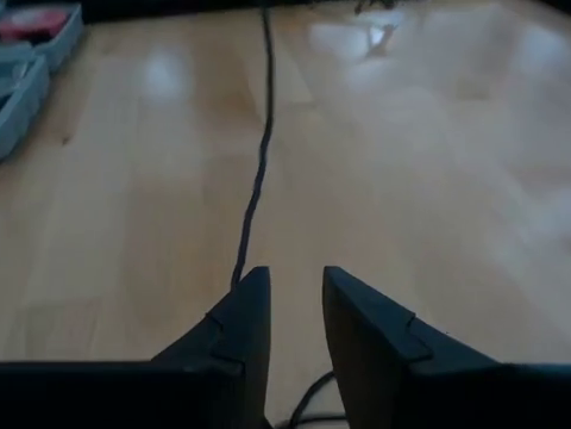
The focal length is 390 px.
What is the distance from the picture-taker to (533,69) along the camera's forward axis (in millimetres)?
321

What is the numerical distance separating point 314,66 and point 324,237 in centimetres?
19.2

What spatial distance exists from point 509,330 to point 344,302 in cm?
10.9

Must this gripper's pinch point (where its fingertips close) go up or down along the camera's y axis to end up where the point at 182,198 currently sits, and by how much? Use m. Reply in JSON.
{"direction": "up", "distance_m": 0.028}

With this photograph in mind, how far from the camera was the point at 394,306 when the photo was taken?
0.080 meters

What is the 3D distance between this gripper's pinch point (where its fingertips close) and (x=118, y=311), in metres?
0.093

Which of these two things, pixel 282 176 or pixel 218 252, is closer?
pixel 218 252

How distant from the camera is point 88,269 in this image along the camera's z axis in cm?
17.5

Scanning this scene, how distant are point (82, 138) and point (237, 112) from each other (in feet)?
0.350

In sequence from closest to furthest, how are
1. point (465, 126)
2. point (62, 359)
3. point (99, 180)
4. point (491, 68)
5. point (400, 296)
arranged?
point (62, 359) < point (400, 296) < point (99, 180) < point (465, 126) < point (491, 68)

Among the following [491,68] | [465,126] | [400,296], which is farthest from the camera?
[491,68]

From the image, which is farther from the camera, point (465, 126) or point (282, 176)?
point (465, 126)

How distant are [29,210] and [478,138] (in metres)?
0.271

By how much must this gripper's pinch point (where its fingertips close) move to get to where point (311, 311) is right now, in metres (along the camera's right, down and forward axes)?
(0.007, 0.021, 0.052)

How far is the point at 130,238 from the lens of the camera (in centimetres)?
18.9

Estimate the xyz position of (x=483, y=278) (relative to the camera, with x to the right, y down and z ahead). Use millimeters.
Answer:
(87, 28, 175)

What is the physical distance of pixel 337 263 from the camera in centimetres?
18.0

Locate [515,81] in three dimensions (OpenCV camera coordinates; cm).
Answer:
(17.6, -10.2, 30.6)

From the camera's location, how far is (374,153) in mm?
240

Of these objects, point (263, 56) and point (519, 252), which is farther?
point (263, 56)

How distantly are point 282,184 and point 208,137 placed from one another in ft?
0.221

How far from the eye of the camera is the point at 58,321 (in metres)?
0.156

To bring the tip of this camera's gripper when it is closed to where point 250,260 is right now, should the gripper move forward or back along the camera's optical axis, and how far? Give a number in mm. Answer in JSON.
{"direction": "forward", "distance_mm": 71}

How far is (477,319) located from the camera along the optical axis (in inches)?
6.32

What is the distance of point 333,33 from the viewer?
0.377m

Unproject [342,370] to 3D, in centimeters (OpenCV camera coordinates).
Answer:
(1.3, 3.5, 8.8)

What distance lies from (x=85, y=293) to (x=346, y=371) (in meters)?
0.131
